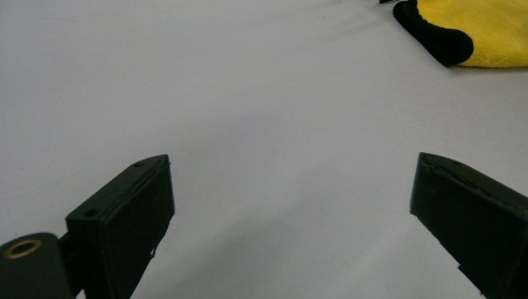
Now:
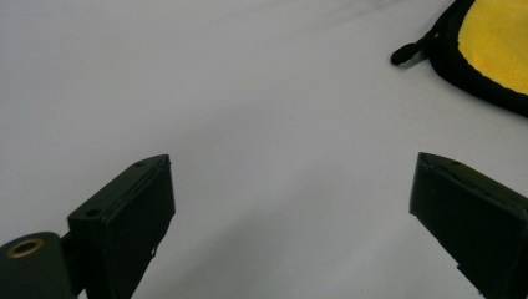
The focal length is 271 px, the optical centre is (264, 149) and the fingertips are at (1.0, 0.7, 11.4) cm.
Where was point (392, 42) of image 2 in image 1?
[405, 52]
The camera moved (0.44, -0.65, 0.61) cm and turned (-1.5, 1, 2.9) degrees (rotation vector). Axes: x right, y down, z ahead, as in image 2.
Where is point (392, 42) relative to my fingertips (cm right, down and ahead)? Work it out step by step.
In image 1: (405, 52)
Lens distortion: small
With the camera's turn undone = (405, 52) rotated by (1.5, -1, -2.9) degrees = (395, 38)
Shift in y = 38 - 42 = -4 px, too small to triangulate
Depth by eye ≈ 25.9 cm
Right of the camera ≈ 12.4 cm
Down from the camera ≈ -10.3 cm
From the fingertips = (right, down, depth) - fingertips = (12.4, -10.3, 25.9) - (1.0, 0.7, 11.4) = (11.4, -11.0, 14.5) cm
Between the fingers? no
